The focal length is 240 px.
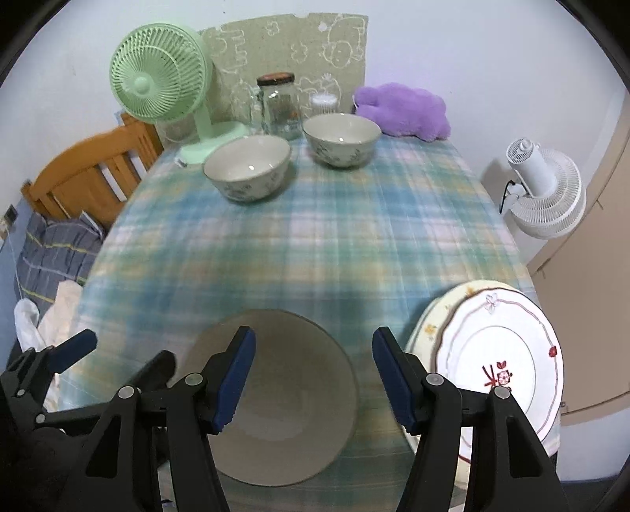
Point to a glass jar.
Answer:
(282,104)

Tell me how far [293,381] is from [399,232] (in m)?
0.236

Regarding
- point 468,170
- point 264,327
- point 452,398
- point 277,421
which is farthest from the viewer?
point 468,170

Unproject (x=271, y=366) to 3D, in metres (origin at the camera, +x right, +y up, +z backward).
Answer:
(-0.028, -0.066, -0.154)

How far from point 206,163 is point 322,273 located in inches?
8.91

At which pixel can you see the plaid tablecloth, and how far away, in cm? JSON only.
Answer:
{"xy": [315, 244], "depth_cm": 29.5}

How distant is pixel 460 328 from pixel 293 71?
57.8cm

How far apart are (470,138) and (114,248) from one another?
2.918 feet

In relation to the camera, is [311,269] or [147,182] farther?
[147,182]

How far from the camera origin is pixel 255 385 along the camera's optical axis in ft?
0.491

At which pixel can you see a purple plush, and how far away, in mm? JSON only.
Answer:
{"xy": [406, 110], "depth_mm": 407}

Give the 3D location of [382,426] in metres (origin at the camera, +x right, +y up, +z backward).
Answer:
(0.063, -0.144, -0.181)

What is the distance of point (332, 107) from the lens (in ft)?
1.399

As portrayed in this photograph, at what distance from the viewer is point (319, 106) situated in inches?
16.68

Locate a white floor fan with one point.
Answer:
(547, 189)

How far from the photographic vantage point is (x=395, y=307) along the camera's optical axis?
0.247m

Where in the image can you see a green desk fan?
(162,83)

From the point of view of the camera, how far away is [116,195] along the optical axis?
2.143 feet

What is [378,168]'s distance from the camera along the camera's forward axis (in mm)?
385

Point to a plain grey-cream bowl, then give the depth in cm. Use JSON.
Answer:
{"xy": [291, 414], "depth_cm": 13.8}

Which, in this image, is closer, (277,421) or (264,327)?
(277,421)

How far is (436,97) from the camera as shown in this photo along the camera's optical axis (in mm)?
400

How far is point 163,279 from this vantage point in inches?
10.82
